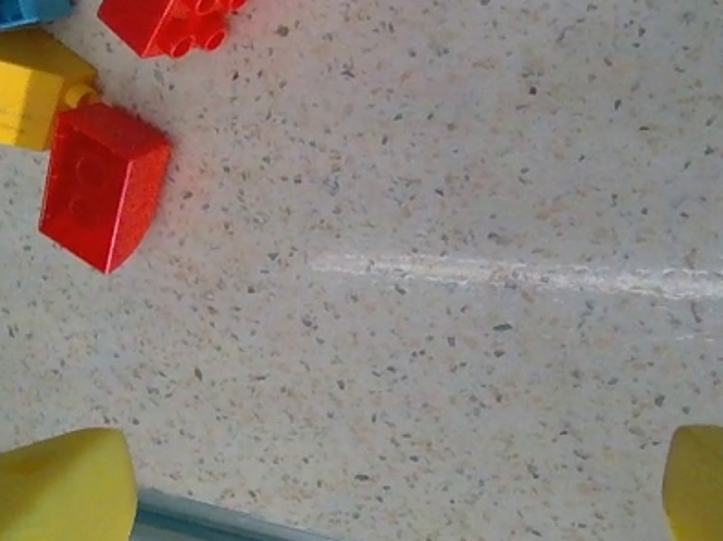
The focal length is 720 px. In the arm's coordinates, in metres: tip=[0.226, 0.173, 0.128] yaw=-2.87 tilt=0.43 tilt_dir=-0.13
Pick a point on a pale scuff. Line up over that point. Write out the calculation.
Pale scuff: at (586, 281)
Spot straight below the gripper: (562, 203)
Gap right in the image ≈ 0.007 m
Gap up in the image ≈ -0.023 m
Image right, in the arm's axes = (cos(yaw), sin(yaw)) = (cos(-2.87), sin(-2.87)) = (-0.963, -0.268)
Image up, in the arm's axes = (-sin(yaw), cos(yaw)) = (0.268, -0.963)
Move = gap right * image right + gap up * image up = 0.007 * (-0.963, -0.268) + (-0.023) * (0.268, -0.963) = (-0.013, 0.020) m
Goal = tip + move = (0.226, 0.173) + (-0.013, 0.020) = (0.213, 0.193) m
Length of the move = sqrt((-0.013)^2 + 0.020^2) = 0.024 m
Lined up to begin with (within 0.02 m)? 0.024 >= 0.02, so no
